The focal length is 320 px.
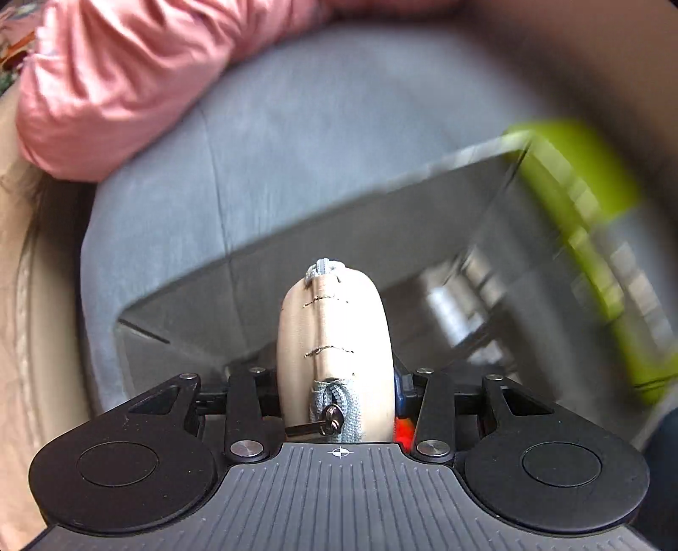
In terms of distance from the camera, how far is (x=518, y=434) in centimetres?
6.1

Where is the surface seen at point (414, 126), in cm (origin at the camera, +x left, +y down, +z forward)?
(-9.4, -19.3, 36.2)

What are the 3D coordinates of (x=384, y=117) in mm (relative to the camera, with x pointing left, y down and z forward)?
(-58, -212, 374)

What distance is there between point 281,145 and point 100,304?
29.7 centimetres

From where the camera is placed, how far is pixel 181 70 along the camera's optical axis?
311mm

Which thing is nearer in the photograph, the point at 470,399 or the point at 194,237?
the point at 470,399

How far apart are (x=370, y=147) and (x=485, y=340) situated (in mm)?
250

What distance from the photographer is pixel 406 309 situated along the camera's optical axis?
279mm

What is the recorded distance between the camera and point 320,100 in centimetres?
40.0

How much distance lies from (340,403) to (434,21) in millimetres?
731

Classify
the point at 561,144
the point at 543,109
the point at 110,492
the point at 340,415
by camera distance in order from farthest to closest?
the point at 543,109 → the point at 561,144 → the point at 340,415 → the point at 110,492

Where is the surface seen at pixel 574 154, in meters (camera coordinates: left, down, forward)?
(-0.301, -0.161, 0.301)

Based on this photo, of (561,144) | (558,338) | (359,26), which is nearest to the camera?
(558,338)

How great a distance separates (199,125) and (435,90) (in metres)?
0.352

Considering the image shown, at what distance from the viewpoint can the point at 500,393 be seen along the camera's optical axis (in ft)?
0.268

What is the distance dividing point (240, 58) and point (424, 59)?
32.2 centimetres

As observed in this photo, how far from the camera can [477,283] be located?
282 millimetres

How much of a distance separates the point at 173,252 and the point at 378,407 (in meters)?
0.308

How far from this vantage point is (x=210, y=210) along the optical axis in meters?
0.338

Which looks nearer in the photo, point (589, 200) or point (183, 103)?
point (589, 200)

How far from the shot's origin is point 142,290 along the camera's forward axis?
0.300m

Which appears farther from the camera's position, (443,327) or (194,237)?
(194,237)

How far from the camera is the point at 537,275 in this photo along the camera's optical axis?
0.278 m
